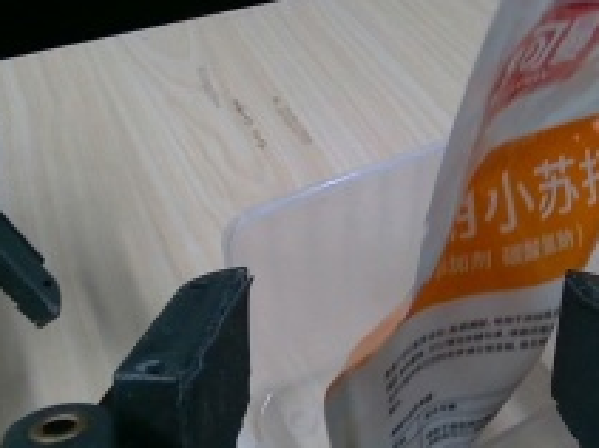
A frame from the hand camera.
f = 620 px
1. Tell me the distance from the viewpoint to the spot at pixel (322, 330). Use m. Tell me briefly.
Around 0.247 m.
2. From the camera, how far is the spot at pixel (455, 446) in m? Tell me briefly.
It's 0.160 m away.
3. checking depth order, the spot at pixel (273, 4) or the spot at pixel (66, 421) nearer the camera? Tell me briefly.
The spot at pixel (66, 421) is closer.
